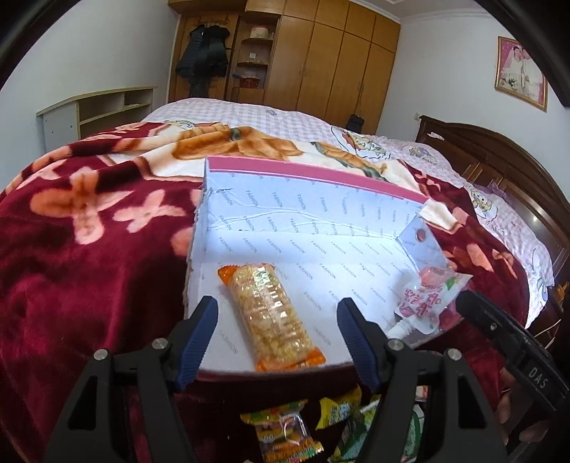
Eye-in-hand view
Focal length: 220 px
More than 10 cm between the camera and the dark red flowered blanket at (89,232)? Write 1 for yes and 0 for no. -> 1
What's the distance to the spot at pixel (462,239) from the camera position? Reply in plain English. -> Roughly 37.7 cm.
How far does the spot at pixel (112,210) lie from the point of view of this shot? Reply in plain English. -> It's 23.6 cm away.
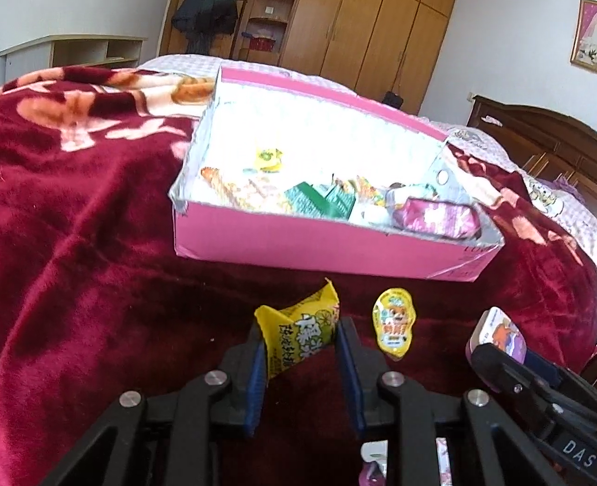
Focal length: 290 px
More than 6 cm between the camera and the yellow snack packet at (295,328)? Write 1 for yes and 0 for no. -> 1
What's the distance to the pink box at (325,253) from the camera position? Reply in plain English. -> Roughly 18.5 cm.
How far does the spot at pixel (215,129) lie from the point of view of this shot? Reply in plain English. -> It's 27.4 cm away.
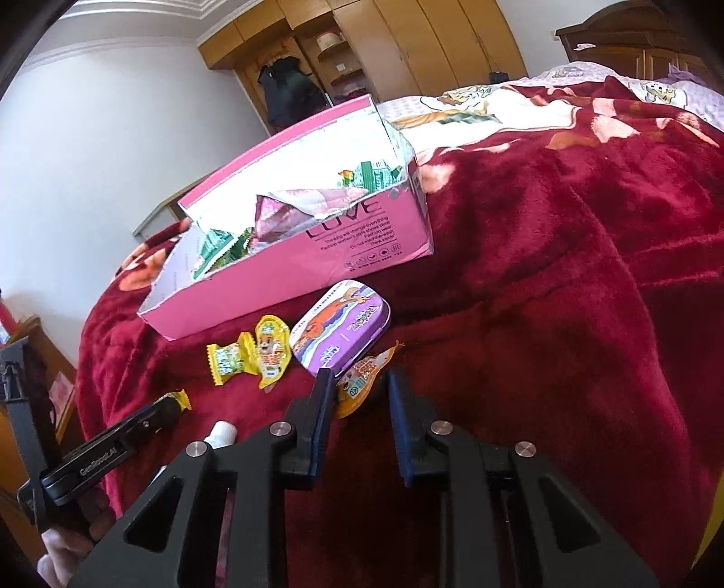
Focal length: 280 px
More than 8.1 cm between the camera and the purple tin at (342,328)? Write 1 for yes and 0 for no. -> 1
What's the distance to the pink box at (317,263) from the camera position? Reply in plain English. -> Roughly 17.0 cm.
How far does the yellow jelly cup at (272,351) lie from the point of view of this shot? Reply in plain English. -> It's 17.4 cm away.
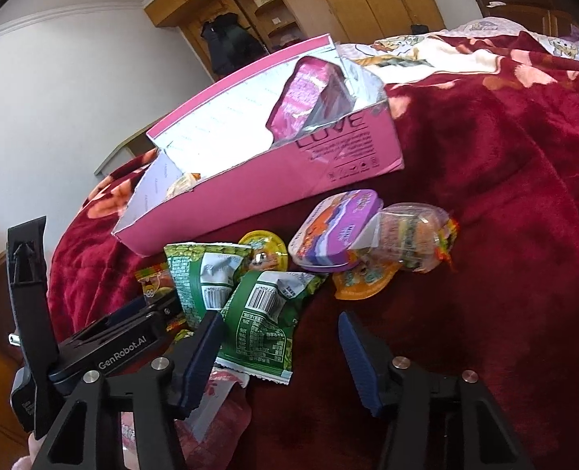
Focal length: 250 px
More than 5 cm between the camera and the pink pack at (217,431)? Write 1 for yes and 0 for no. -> 1
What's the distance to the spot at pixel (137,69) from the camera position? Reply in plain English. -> Roughly 168.6 cm.
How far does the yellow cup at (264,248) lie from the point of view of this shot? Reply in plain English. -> It's 16.4 cm away.
